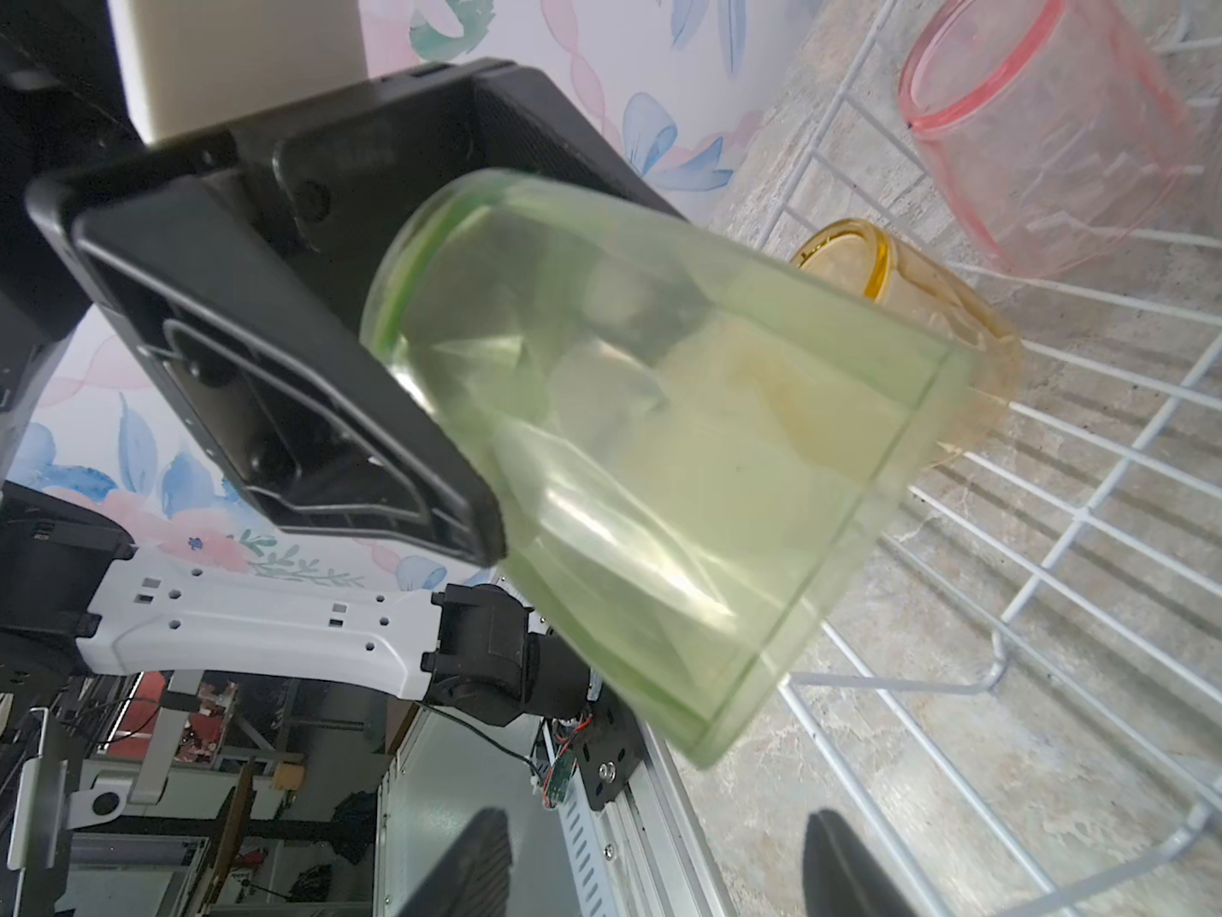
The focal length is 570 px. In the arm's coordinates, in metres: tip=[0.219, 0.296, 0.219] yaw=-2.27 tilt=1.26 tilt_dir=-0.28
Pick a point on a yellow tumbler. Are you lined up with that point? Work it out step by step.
Yellow tumbler: pixel (925, 294)
Spot straight below the gripper: (1108, 880)
Offset right in the image ≈ 0.037 m (measured in the arm's xy plane; from this camera angle, the point appears left of the landing spot)
Offset up in the image ≈ 0.184 m
Image right, in the arm's axes = (cos(yaw), sin(yaw)) = (cos(-2.27), sin(-2.27)) = (-0.644, -0.765)
Image up, in the arm's axes = (-sin(yaw), cos(yaw)) = (0.765, -0.644)
Move = offset right × image right + offset up × image up = 0.037 × (-0.644, -0.765) + 0.184 × (0.765, -0.644) = (0.117, -0.147) m
New position = tip + move = (0.219, 0.296) + (0.117, -0.147) = (0.336, 0.149) m
Distance to move = √(0.117² + (-0.147)²) = 0.188 m
Lined up (within 0.02 m)? 0.188 ≥ 0.02, so no
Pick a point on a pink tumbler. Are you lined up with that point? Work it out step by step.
Pink tumbler: pixel (1041, 151)
Spot straight below the gripper: (1108, 880)
Offset right in the image ≈ 0.089 m (measured in the arm's xy plane; from this camera angle, the point appears left of the landing spot)
Offset up in the image ≈ 0.214 m
Image right, in the arm's axes = (cos(yaw), sin(yaw)) = (cos(-2.27), sin(-2.27)) = (-0.644, -0.765)
Image up, in the arm's axes = (-sin(yaw), cos(yaw)) = (0.765, -0.644)
Move = offset right × image right + offset up × image up = 0.089 × (-0.644, -0.765) + 0.214 × (0.765, -0.644) = (0.106, -0.206) m
New position = tip + move = (0.219, 0.296) + (0.106, -0.206) = (0.325, 0.090) m
Distance to move = √(0.106² + (-0.206)²) = 0.232 m
Lined up (within 0.02 m)? 0.232 ≥ 0.02, so no
